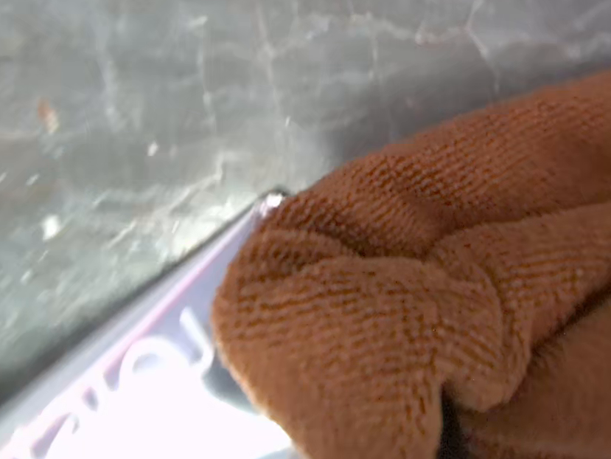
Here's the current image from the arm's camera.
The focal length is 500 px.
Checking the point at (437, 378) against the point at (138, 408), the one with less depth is the point at (437, 378).
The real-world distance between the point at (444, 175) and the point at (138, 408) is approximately 0.087m.
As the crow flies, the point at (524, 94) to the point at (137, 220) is 0.088m.
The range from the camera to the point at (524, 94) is 0.090m.
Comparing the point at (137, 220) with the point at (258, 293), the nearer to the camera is the point at (258, 293).
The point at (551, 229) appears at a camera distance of 0.085m.
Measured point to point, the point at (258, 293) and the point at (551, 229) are 0.052m apart.
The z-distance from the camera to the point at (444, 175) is 0.088m.
